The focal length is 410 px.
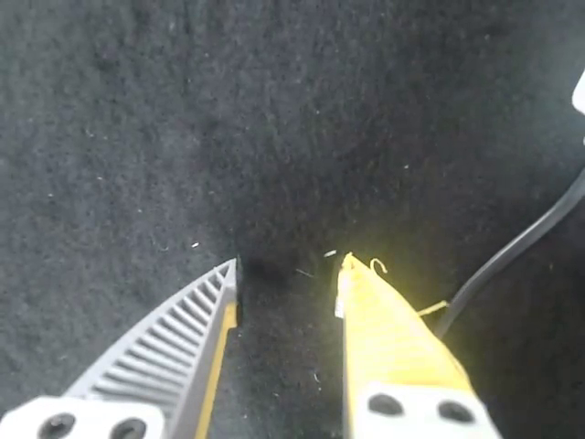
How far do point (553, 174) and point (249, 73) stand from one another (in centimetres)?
9.2

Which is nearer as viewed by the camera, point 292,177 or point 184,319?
point 184,319

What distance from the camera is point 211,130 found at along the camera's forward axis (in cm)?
12.0

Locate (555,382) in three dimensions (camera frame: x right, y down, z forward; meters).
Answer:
(0.087, 0.054, 0.133)

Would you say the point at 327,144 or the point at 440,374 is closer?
the point at 440,374

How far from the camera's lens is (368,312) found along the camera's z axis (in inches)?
3.95

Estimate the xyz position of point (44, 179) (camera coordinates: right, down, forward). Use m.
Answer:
(-0.070, -0.010, 0.123)

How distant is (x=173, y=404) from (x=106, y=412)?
0.012 meters

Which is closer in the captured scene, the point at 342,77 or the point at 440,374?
the point at 440,374

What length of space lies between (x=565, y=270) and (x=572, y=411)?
4.9cm

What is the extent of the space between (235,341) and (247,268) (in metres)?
0.024

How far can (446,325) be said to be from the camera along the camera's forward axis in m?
0.130

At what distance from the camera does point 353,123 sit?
0.120 meters

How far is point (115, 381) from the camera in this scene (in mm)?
82

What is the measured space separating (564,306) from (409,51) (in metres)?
0.091

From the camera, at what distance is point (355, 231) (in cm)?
12.5

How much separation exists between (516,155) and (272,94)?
0.238ft

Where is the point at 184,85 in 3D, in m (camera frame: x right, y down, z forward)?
(-0.028, -0.036, 0.118)

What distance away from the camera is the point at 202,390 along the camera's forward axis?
0.087 meters

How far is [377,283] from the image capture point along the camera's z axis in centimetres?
10.9

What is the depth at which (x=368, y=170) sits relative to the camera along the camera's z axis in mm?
122
